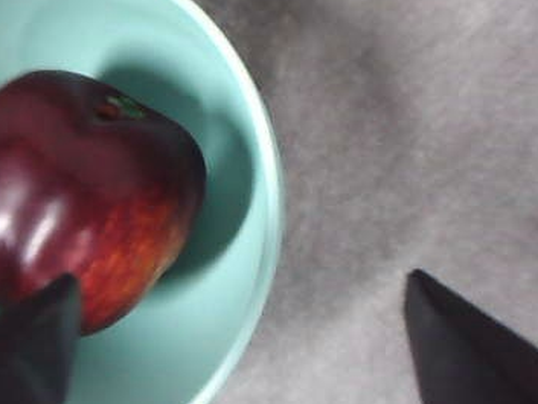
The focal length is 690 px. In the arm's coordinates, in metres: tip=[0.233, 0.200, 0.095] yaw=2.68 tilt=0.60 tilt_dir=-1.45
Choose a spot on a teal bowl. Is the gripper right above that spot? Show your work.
Teal bowl: pixel (46, 6)
Spot straight below the gripper: (265, 289)
Gap right in the image ≈ -0.066 m
Gap up in the image ≈ 0.067 m
Image right, in the arm's axes = (cos(yaw), sin(yaw)) = (cos(2.68), sin(2.68)) = (-0.895, 0.445)
Image up, in the arm's axes = (-sin(yaw), cos(yaw)) = (-0.445, -0.895)
Move = gap right * image right + gap up * image up = -0.066 * (-0.895, 0.445) + 0.067 * (-0.445, -0.895) = (0.029, -0.089) m
New position = tip + move = (0.233, 0.200) + (0.029, -0.089) = (0.262, 0.111) m
Length of the move = sqrt(0.029^2 + (-0.089)^2) = 0.094 m
Lined up (within 0.02 m)? 0.094 >= 0.02, so no
